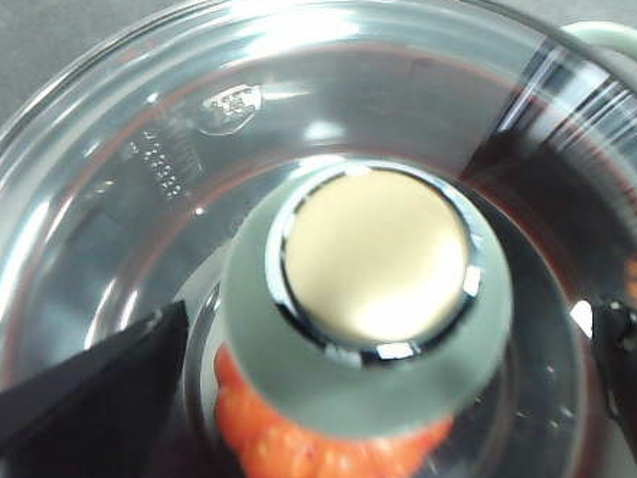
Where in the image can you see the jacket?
I don't see the jacket anywhere in the frame.
Point to the knob.
(368, 300)
